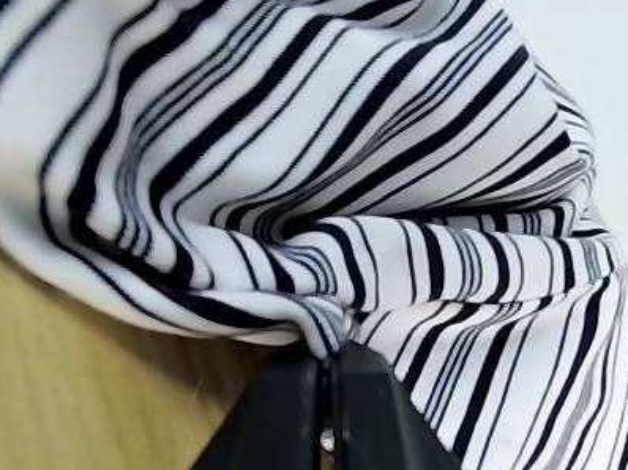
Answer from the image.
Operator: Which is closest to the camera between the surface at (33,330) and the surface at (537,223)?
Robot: The closer one is the surface at (33,330).
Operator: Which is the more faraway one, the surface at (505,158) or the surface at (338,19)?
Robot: The surface at (505,158) is further.
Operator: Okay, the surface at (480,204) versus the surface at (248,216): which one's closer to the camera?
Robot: The closer one is the surface at (248,216).
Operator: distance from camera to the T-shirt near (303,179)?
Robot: Estimated at 10.1 cm.
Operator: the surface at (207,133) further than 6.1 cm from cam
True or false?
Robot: true
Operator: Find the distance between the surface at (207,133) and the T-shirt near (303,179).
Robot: It comes to 2.1 cm.
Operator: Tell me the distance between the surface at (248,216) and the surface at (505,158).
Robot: Roughly 6.7 cm.
